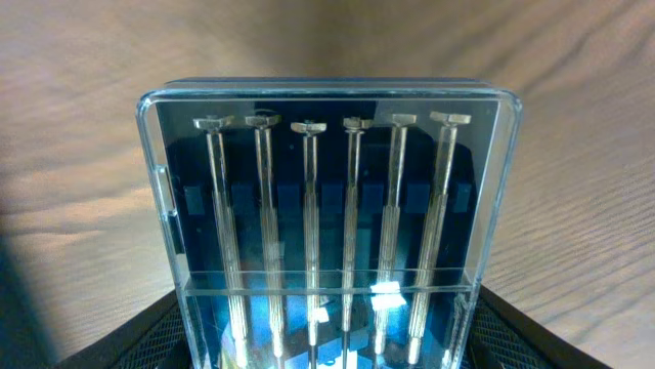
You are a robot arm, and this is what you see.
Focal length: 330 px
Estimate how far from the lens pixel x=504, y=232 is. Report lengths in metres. 0.221
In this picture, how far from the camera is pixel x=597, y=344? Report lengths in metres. 0.235
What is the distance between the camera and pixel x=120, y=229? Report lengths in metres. 0.222
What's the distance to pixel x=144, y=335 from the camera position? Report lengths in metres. 0.062
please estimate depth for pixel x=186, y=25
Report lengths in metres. 0.199
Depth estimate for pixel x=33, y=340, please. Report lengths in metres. 0.227
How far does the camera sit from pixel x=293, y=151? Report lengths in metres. 0.066
